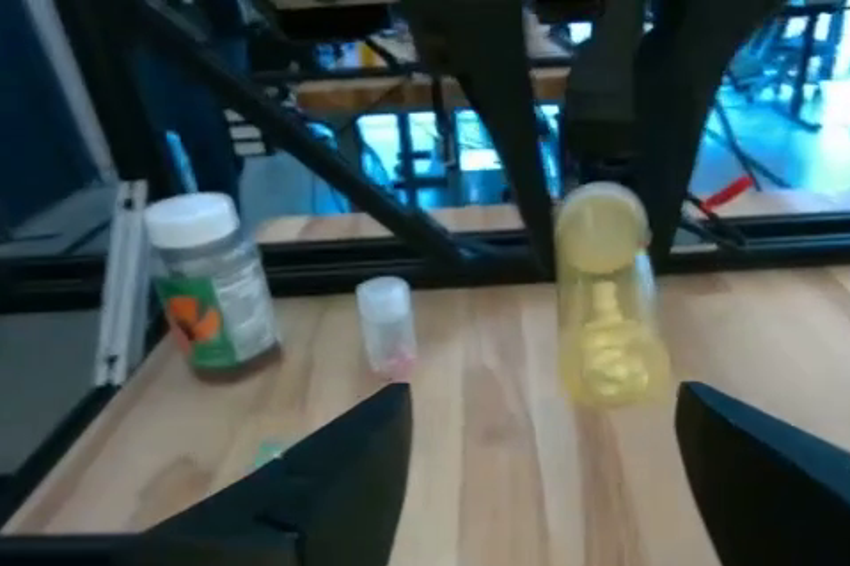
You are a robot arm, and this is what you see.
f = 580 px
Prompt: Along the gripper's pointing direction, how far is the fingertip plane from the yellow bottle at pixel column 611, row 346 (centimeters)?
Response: Looking down the gripper's axis, the fingertips are behind the yellow bottle by 1.9 centimeters.

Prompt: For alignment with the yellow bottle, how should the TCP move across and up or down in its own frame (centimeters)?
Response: To point right at the yellow bottle, I need to shift 1.3 centimeters to the right and 0.4 centimeters up.

